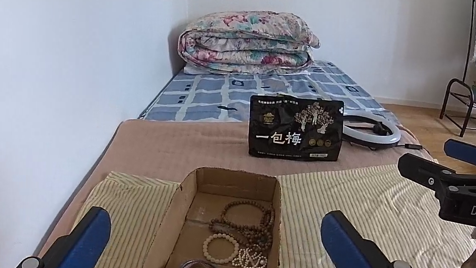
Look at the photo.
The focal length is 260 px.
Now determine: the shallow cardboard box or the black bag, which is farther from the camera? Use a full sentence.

Out of the shallow cardboard box and the black bag, the one further from the camera is the black bag.

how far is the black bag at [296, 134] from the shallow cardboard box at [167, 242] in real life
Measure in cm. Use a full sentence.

As the crow flies, the shallow cardboard box to the black bag is 39.1 cm.

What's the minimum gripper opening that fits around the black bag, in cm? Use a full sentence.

The span of the black bag from edge to edge is 15.2 cm.

